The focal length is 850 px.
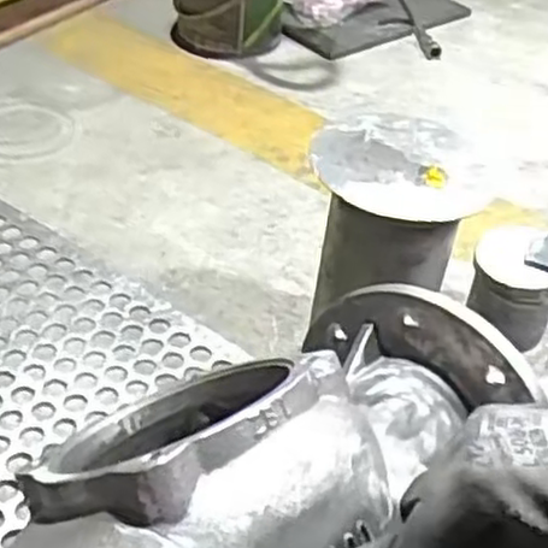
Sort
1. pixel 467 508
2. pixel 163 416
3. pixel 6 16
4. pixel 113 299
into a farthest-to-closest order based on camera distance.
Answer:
pixel 6 16 → pixel 113 299 → pixel 163 416 → pixel 467 508

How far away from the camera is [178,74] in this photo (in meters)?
1.19

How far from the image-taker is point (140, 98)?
3.764 feet

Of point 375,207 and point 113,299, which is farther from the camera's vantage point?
point 113,299

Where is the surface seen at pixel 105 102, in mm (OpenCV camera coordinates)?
(-222, -226, 1128)

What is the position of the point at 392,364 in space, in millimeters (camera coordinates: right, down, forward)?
(81, 61, 579)

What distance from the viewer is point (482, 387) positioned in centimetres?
56.1

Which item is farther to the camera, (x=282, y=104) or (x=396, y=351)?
(x=282, y=104)

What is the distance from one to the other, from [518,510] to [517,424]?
0.05 meters

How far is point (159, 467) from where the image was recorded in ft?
1.29

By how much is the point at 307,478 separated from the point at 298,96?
2.810 ft

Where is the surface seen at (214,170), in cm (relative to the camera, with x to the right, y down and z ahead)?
(-7.2, -12.7, 104.3)

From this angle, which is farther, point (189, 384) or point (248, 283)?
point (248, 283)

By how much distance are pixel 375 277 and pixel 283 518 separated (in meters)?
0.35

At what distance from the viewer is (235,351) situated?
82.0 centimetres

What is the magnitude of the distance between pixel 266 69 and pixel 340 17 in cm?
19.1

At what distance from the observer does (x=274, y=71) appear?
1241 mm

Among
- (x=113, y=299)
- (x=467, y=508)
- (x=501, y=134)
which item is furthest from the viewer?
(x=501, y=134)

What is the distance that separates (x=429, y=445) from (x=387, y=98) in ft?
2.62

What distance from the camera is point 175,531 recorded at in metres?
0.39

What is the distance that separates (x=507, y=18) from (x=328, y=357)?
114.3 centimetres

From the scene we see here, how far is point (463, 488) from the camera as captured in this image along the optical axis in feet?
1.19

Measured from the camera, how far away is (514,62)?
1324 millimetres
